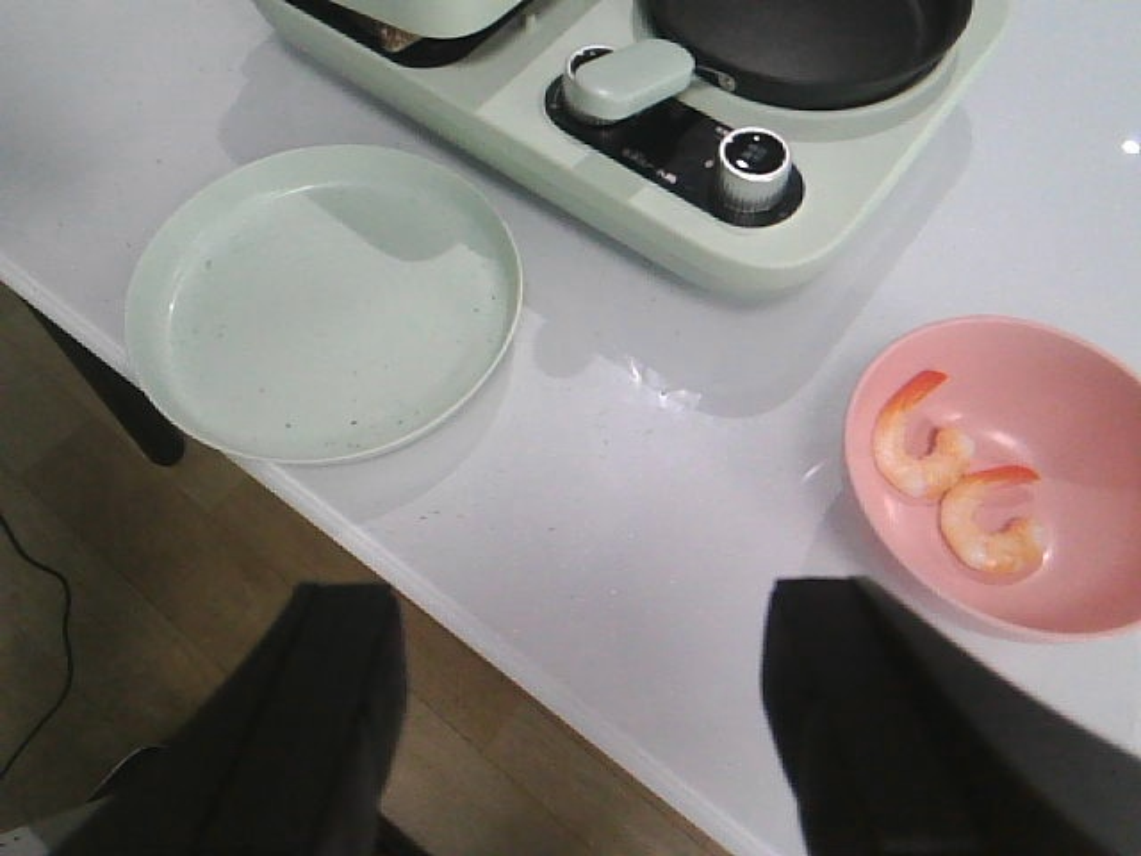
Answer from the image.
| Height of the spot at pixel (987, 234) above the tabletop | 0.0 cm |
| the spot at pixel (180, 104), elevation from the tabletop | 0.0 cm |
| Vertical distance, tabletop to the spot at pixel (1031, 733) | 28.1 cm |
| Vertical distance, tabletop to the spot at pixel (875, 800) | 27.9 cm |
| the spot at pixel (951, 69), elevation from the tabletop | 6.2 cm |
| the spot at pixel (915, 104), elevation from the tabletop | 6.2 cm |
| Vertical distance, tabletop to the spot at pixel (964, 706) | 27.9 cm |
